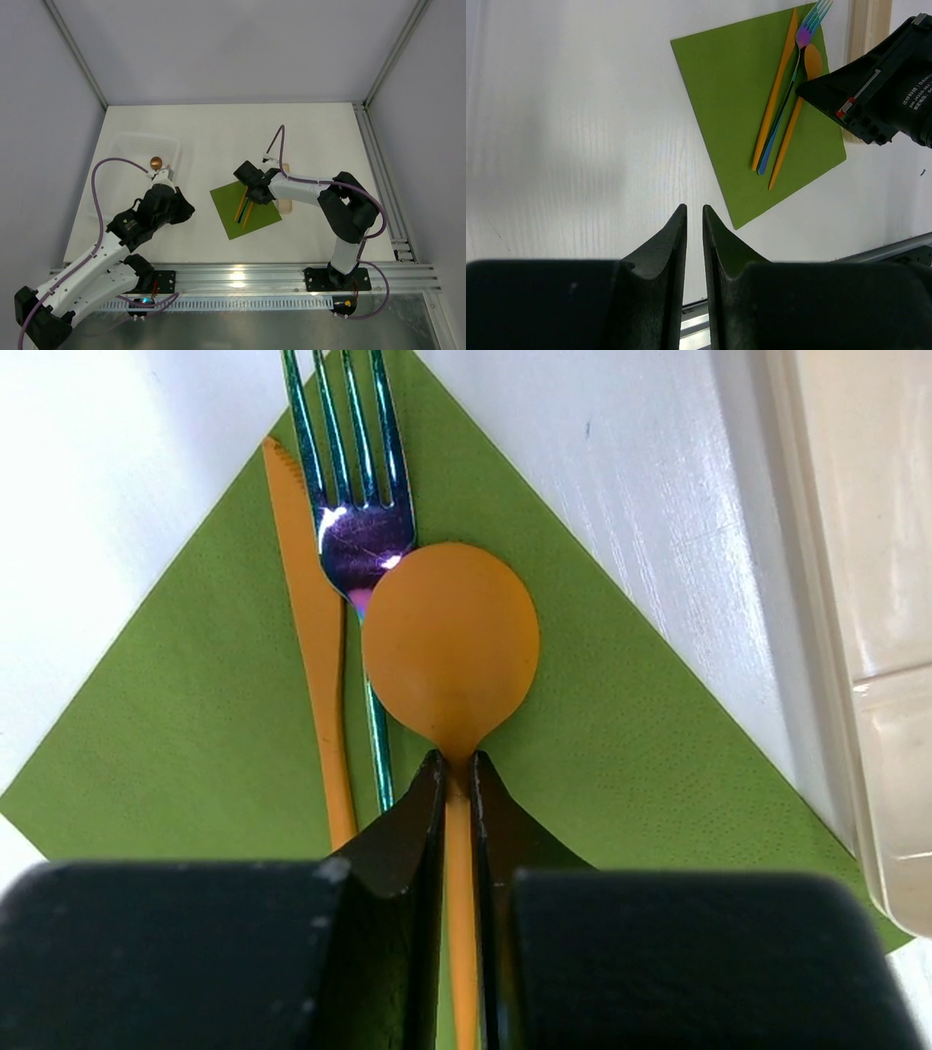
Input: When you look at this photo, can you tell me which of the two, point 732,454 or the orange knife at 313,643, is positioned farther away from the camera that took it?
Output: orange knife at 313,643
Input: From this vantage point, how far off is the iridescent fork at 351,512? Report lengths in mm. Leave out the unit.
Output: 132
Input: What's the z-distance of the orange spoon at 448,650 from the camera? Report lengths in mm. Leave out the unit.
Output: 131
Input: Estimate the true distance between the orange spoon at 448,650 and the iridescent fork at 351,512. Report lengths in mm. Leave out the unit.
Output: 39
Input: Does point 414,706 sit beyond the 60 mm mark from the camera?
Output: Yes
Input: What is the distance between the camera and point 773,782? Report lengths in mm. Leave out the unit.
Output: 141
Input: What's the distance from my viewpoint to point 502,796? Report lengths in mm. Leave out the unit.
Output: 113
